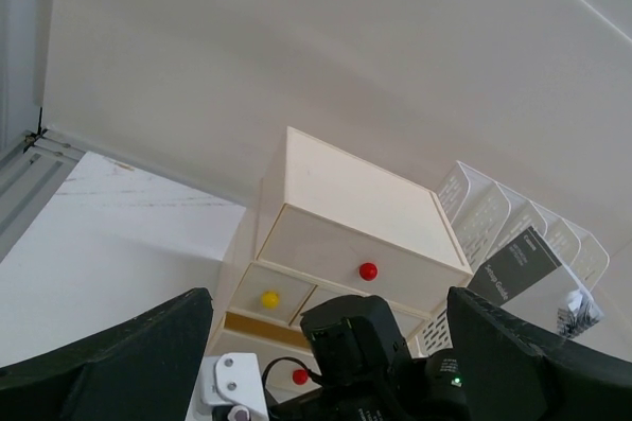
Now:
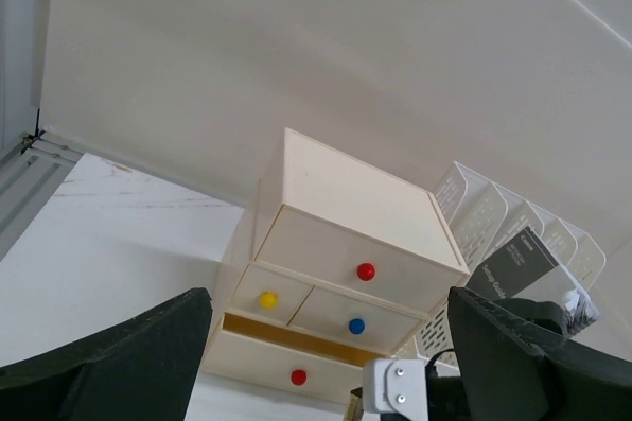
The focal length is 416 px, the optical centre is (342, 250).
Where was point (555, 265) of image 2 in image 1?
[558, 265]
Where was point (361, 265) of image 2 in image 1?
[363, 265]
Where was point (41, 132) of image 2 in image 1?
[44, 130]
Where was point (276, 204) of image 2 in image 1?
[278, 203]
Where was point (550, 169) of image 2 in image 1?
[554, 168]
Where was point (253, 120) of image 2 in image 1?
[256, 119]
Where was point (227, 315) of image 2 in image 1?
[228, 314]
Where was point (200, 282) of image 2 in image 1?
[202, 282]
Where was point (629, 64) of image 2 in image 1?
out of view
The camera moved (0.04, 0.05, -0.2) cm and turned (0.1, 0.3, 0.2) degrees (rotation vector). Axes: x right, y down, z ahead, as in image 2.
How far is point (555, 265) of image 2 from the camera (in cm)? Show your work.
In image 1: (558, 265)
Lens distortion: small
Without the rotation = (558, 265) rotated by (-0.1, -0.3, -0.2) degrees = (555, 265)
Shift in x = 555 - 555 = 0 px, too small to triangulate
Depth by eye ~ 61.6 cm
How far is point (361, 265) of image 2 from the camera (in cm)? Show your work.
In image 1: (363, 265)
Lens distortion: small
Without the rotation = (363, 265) rotated by (-0.1, -0.3, -0.2) degrees = (361, 266)
Shift in y = 266 - 265 = 1 px, too small to triangulate
Depth by eye ~ 43.7 cm
